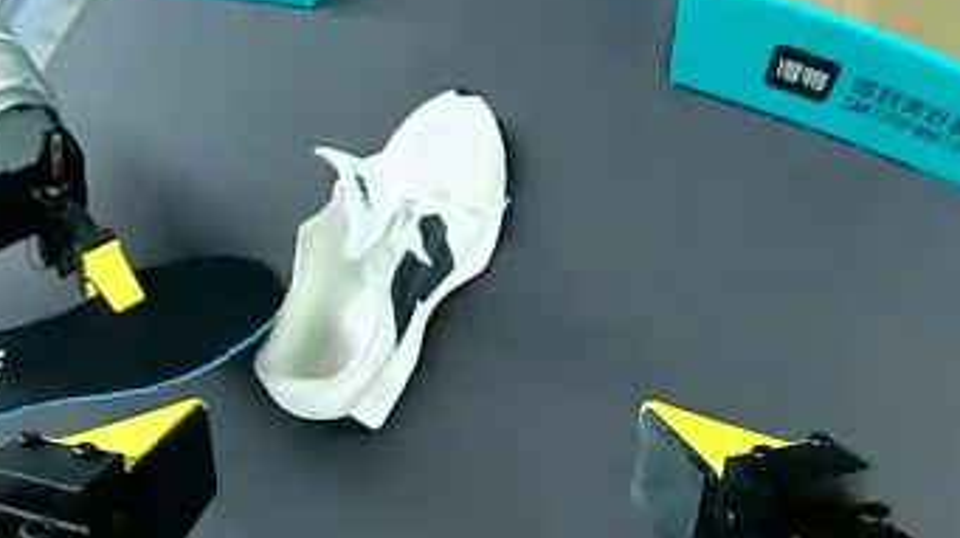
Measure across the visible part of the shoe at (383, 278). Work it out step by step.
Real size ≈ 26.8 cm
Endpoints: (343, 418), (435, 98)
Size in the image = sqrt((435 - 343)^2 + (418 - 98)^2) = 333 px
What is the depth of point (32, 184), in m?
0.330
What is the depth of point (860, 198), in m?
0.399
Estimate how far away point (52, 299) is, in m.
0.608
